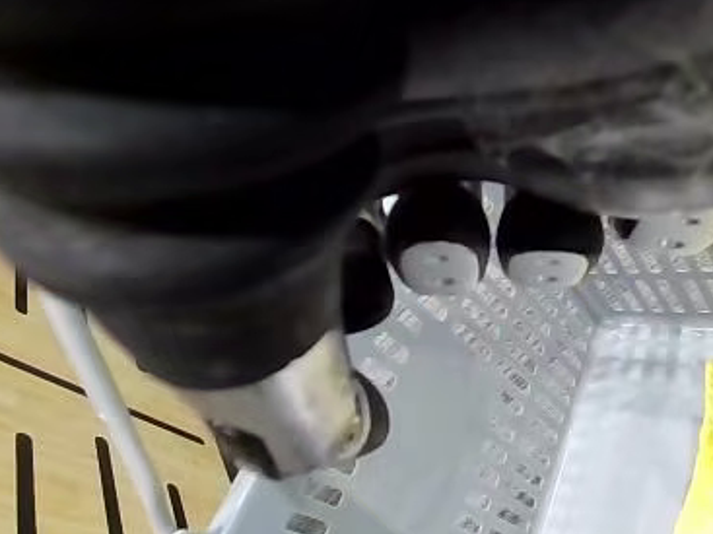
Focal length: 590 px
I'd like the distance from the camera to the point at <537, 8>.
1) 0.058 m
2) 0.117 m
1) 0.058 m
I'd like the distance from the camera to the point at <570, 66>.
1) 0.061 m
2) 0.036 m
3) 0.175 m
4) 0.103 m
1) 0.061 m
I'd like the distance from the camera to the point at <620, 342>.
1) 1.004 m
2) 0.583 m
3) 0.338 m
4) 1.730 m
3) 0.338 m
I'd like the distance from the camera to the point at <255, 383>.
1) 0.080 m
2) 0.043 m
1) 0.080 m
